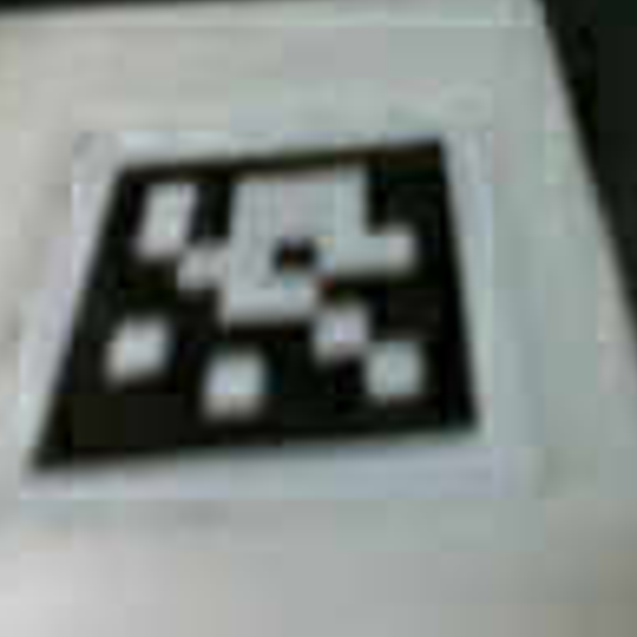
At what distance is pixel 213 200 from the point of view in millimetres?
71

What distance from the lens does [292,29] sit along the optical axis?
88 millimetres

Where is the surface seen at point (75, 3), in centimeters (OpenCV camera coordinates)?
(-2.0, -1.5, 8.9)

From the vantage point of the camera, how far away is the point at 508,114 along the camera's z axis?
76 mm

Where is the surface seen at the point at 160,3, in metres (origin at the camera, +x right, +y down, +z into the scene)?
(-0.013, -0.015, 0.088)

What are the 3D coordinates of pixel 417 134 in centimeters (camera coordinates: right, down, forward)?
(0.7, -0.8, 7.5)

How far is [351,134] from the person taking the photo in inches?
2.97

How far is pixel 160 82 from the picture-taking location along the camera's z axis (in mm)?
83

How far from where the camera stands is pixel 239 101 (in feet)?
0.26

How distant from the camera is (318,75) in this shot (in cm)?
8.2

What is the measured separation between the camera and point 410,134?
7.5 cm

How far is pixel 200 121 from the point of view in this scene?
0.08 metres

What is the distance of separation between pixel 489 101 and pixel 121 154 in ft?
0.09
